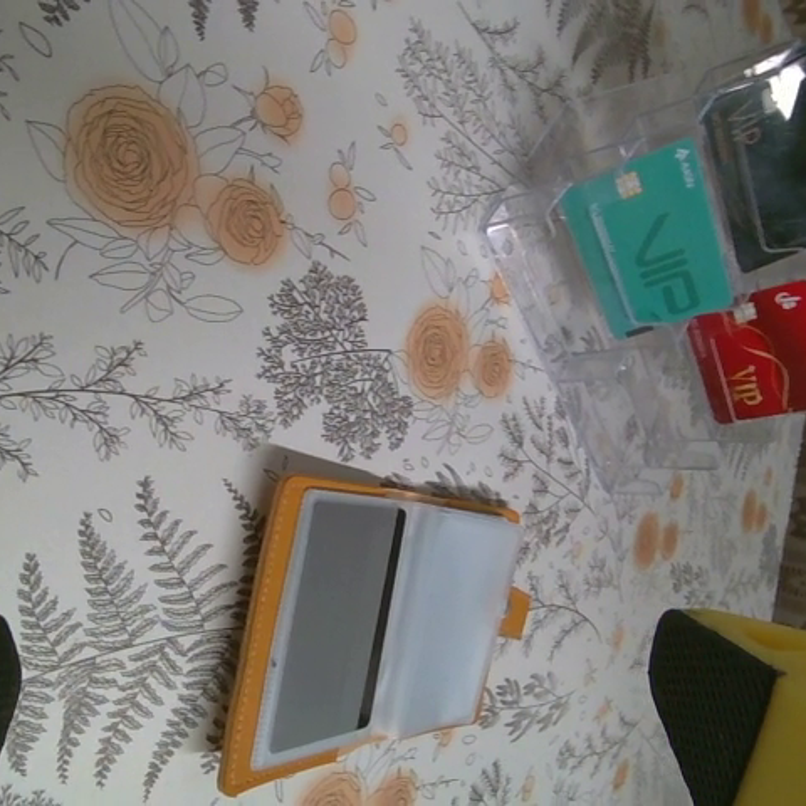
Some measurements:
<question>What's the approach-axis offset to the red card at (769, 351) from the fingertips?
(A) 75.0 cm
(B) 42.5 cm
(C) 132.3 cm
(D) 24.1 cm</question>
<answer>(D) 24.1 cm</answer>
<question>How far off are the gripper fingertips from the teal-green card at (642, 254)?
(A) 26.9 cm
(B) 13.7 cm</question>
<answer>(A) 26.9 cm</answer>
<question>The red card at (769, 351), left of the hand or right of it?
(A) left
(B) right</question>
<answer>(B) right</answer>
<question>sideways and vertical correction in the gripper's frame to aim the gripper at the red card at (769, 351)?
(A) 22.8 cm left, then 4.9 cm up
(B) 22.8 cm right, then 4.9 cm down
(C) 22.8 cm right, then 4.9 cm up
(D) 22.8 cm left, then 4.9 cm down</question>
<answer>(B) 22.8 cm right, then 4.9 cm down</answer>
